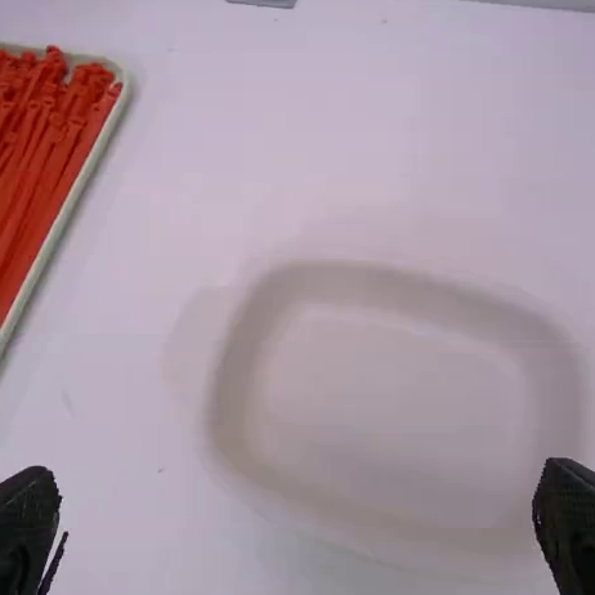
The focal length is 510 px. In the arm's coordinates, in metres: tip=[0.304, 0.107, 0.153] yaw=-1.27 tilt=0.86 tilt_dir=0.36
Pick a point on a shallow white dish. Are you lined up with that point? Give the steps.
Shallow white dish: at (397, 393)
Where the gripper would land if lowered straight down: (325, 513)
Offset right in the image ≈ 0.043 m
Offset up in the image ≈ 0.063 m
Image right, in the arm's axes = (cos(yaw), sin(yaw)) = (cos(-1.27), sin(-1.27)) = (0.296, -0.955)
Image up, in the arm's axes = (-sin(yaw), cos(yaw)) = (0.955, 0.296)
Move = offset right × image right + offset up × image up = 0.043 × (0.296, -0.955) + 0.063 × (0.955, 0.296) = (0.073, -0.022) m
Target = tip + move = (0.304, 0.107) + (0.073, -0.022) = (0.377, 0.085) m
Distance to move = √(0.073² + (-0.022)²) = 0.076 m
Lined up (within 0.02 m)? 0.076 ≥ 0.02, so no
